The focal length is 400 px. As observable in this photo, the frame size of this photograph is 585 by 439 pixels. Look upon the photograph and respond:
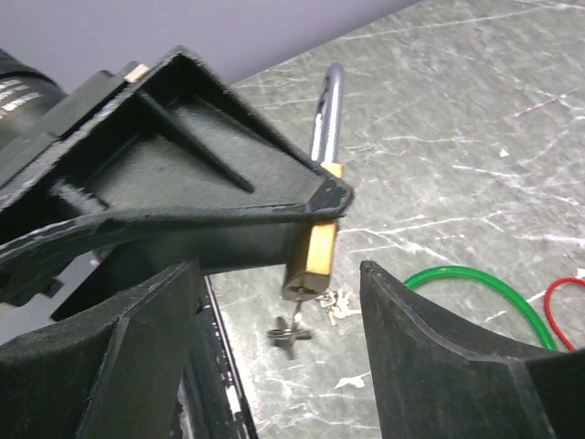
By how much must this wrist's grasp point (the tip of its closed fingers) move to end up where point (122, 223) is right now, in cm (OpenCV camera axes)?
(-4.6, -1.7, -3.0)

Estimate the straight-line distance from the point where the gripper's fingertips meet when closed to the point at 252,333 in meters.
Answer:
0.373

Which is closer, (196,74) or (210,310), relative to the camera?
(196,74)

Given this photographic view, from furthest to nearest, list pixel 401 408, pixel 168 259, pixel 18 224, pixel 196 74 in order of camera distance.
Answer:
pixel 168 259 → pixel 196 74 → pixel 18 224 → pixel 401 408

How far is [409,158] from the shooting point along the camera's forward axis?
1.831 feet

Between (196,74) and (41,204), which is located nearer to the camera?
(41,204)

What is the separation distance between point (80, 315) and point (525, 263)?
50.1 centimetres

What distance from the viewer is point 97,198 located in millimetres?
120

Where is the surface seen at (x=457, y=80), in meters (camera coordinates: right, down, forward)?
(0.251, -0.212, 0.598)

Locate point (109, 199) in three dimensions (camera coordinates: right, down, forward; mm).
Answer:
(-59, -6, 128)

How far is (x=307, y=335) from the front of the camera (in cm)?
48.5

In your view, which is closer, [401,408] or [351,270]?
[401,408]

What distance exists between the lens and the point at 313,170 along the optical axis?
14.4cm

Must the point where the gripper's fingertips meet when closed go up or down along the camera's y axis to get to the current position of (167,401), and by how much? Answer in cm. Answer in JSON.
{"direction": "down", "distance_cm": 3.3}

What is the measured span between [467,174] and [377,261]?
0.172m

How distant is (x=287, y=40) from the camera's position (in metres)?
0.691

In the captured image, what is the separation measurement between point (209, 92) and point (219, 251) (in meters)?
0.079

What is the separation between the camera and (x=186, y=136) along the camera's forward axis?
13.3 cm

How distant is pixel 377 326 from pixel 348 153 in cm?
49.0

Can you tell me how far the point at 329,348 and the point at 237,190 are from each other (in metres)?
0.379

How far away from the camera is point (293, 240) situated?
0.502 feet

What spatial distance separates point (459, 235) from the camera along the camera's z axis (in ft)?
1.638

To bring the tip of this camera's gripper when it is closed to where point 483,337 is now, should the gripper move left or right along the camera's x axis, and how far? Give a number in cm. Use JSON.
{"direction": "right", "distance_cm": 4.3}

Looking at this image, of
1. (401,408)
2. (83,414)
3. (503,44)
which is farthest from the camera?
(503,44)

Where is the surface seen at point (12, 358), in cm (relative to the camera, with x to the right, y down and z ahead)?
(-3.7, 1.8, 5.2)

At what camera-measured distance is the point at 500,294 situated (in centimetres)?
46.1

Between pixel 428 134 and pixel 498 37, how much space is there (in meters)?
0.215
